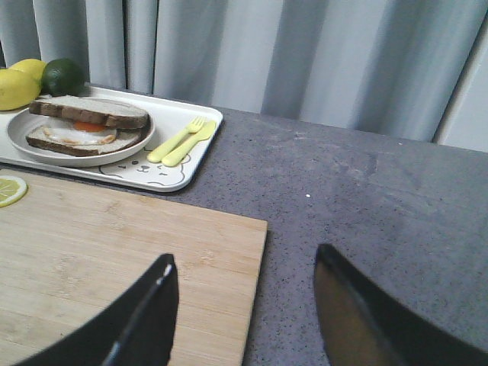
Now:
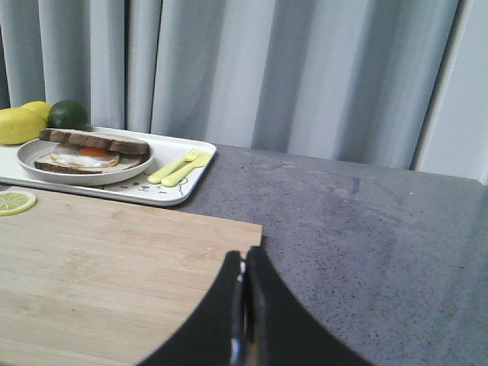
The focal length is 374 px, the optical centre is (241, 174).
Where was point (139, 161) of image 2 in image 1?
[138, 136]
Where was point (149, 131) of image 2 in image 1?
[152, 91]
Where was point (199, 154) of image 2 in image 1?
[204, 123]
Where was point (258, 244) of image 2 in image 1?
[262, 247]
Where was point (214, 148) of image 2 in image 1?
[220, 115]
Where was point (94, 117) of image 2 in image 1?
[92, 74]
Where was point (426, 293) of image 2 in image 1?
[438, 307]
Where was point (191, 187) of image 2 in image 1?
[194, 167]
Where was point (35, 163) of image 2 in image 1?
[27, 138]
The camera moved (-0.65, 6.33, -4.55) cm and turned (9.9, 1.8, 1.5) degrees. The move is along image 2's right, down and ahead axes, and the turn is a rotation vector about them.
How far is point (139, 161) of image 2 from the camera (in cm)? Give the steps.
Match in image 1: (138, 136)
Lens distortion: small
With the camera's turn undone = (138, 136) rotated by (-9.9, -1.8, -1.5) degrees = (125, 204)
Disparity in y = 204 - 161 = 43 px
Pixels from centre = 204 - 174 = 30 px
Depth = (focal length * move down - pixels from centre * move ahead) / disparity = (374 * 6.33 - 30 * (-4.55)) / 43 = (2367.42 - (-136.5)) / 43 = 2503.92 / 43 = 58.2 cm
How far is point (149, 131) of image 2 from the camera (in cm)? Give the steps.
Match in image 1: (152, 91)
Lens distortion: small
With the camera's turn undone = (152, 91) rotated by (-9.9, -1.8, -1.5) degrees = (140, 159)
Disparity in y = 159 - 131 = 28 px
Pixels from centre = 159 - 174 = -15 px
Depth = (focal length * move down - pixels from centre * move ahead) / disparity = (374 * 6.33 - (-15) * (-4.55)) / 28 = (2367.42 - 68.25) / 28 = 2299.17 / 28 = 82.1 cm
